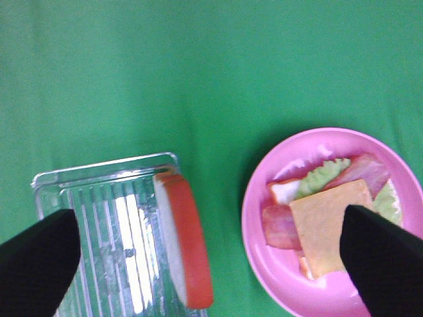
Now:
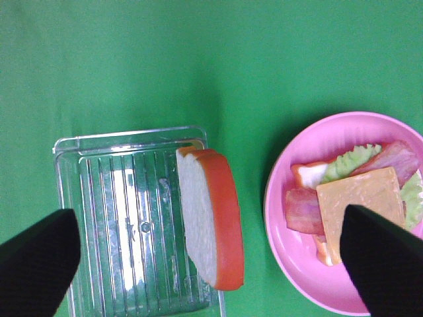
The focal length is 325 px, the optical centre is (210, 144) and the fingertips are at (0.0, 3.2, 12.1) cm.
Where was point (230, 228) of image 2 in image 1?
[195, 249]
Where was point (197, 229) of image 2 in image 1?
[170, 251]
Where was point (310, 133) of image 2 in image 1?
[281, 150]
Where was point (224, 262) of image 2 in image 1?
[192, 281]
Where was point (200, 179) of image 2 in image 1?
[166, 205]
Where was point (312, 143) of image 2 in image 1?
[285, 160]
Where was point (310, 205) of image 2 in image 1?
[286, 221]
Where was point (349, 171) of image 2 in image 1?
[322, 186]
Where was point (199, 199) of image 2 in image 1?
[168, 223]
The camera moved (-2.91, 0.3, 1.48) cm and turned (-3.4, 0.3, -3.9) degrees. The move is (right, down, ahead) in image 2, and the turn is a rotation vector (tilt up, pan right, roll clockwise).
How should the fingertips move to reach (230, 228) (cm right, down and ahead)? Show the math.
Same point in image 1: (195, 249)
Lens distortion: small
With the camera's turn undone = (195, 249) rotated by (3.4, -0.3, 3.9) degrees = (187, 227)
Parallax in x = 187 − 230 = -43 px
Pixels from centre = 187 − 210 = -23 px
Depth = (focal length × move right − pixels from centre × move ahead) / parallax = (325 × (-2.91) − (-23) × 1.48) / (-43) = (-945.75 − (-34.04)) / (-43) = -911.71 / (-43) = 21.2 cm
Right of the camera = (x − centre x) × depth / focal length = (230 − 210) × 21.2 / 325 = 1.3 cm
Down from the camera = (y − centre y) × depth / focal length = (228 − 144) × 21.2 / 325 = 5.5 cm
From the fingertips = (right, down, depth) − fingertips = (1.3, 5.5, 21.2) − (0.0, 3.2, 12.1) = (1.3, 2.3, 9.1) cm
Between the fingers? no
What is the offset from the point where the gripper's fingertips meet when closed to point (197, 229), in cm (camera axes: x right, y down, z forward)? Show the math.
Same point in image 1: (170, 251)
Lens distortion: small
With the camera's turn undone = (170, 251) rotated by (3.4, -0.3, 3.9) degrees = (163, 227)
Parallax in x = 163 − 197 = -34 px
Pixels from centre = 163 − 210 = -47 px
Depth = (focal length × move right − pixels from centre × move ahead) / parallax = (325 × (-2.91) − (-47) × 1.48) / (-34) = (-945.75 − (-69.56)) / (-34) = -876.19 / (-34) = 25.8 cm
Right of the camera = (x − centre x) × depth / focal length = (197 − 210) × 25.8 / 325 = -1.0 cm
Down from the camera = (y − centre y) × depth / focal length = (229 − 144) × 25.8 / 325 = 6.7 cm
From the fingertips = (right, down, depth) − fingertips = (-1.0, 6.7, 25.8) − (0.0, 3.2, 12.1) = (-1.0, 3.5, 13.7) cm
Between the fingers? no
